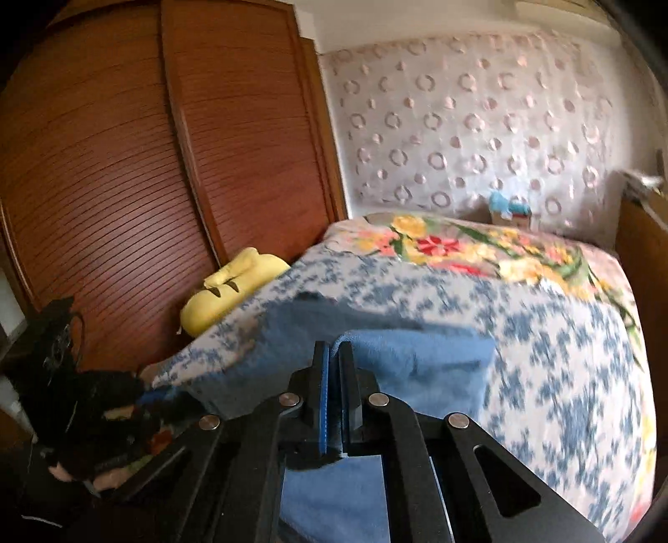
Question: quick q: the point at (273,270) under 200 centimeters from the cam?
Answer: yes

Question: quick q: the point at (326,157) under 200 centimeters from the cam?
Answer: yes

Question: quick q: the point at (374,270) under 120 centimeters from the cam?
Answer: yes

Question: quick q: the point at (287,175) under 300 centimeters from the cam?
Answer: yes

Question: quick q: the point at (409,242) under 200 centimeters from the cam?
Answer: yes

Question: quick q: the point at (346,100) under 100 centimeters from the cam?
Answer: no

